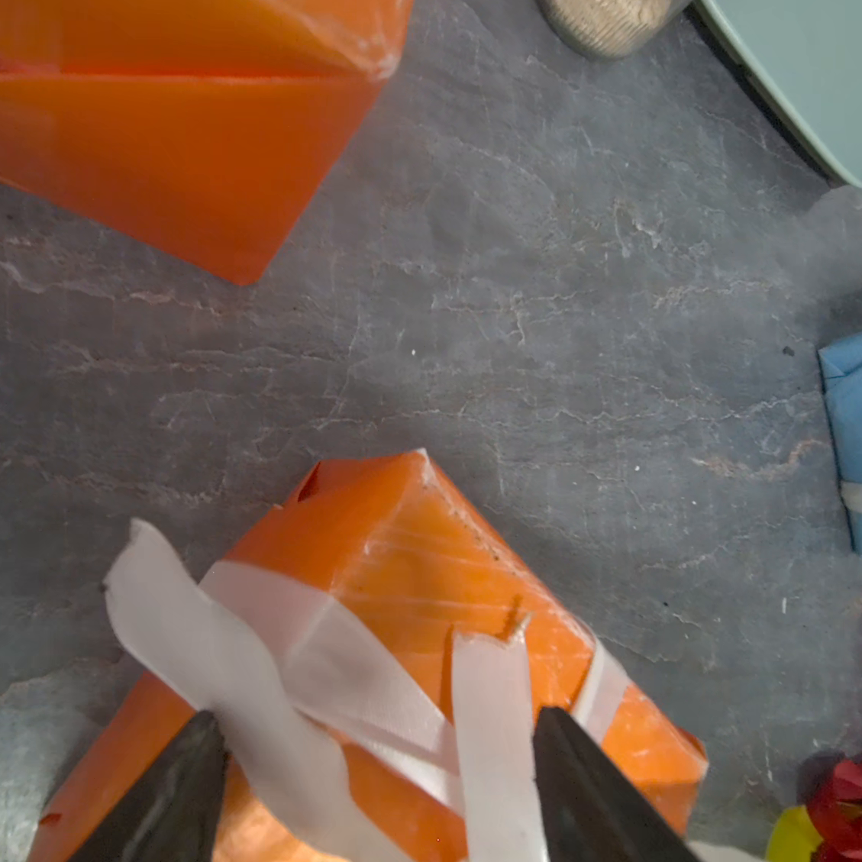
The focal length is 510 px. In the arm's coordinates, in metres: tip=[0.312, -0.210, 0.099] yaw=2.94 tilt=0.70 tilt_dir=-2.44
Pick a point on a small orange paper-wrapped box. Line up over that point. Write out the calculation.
Small orange paper-wrapped box: at (373, 542)
Going straight down, the gripper lands at: (349, 700)
Error right in the image: about 0.007 m
Error up in the image: about 0.029 m
Image right, in the arm's axes = (cos(yaw), sin(yaw)) = (cos(2.94), sin(2.94)) = (-0.980, 0.200)
Image up, in the arm's axes = (-sin(yaw), cos(yaw)) = (-0.200, -0.980)
Move = error right * image right + error up * image up = 0.007 * (-0.980, 0.200) + 0.029 * (-0.200, -0.980) = (-0.013, -0.027) m
New position = tip + move = (0.312, -0.210) + (-0.013, -0.027) = (0.299, -0.237) m
Distance to move = sqrt((-0.013)^2 + (-0.027)^2) = 0.030 m
Lined up to begin with (within 0.02 m)? 0.030 >= 0.02, so no
